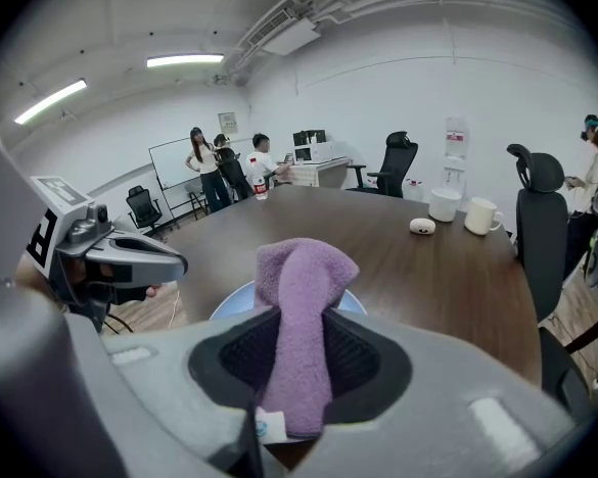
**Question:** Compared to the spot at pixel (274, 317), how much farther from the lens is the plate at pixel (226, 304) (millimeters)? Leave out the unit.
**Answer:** 157

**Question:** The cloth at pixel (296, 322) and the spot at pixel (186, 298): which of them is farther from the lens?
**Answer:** spot at pixel (186, 298)

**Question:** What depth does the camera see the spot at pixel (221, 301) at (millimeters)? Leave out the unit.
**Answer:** 294

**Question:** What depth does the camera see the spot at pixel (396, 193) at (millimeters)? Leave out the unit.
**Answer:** 1431

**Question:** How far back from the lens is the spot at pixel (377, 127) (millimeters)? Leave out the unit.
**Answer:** 1935

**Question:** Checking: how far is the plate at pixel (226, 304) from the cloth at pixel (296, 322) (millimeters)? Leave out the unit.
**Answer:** 213

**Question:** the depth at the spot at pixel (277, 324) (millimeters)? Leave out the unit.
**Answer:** 95

